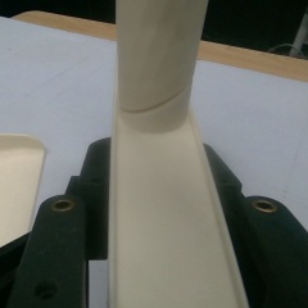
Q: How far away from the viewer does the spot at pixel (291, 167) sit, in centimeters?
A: 20 centimeters.
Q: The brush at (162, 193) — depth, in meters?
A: 0.08 meters.
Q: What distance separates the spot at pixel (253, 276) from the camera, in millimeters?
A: 64 millimeters.
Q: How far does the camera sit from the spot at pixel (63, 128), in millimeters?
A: 229 millimeters.
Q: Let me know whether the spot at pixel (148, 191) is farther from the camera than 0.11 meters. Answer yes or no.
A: No.
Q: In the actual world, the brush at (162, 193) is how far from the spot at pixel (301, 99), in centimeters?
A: 23 centimeters.
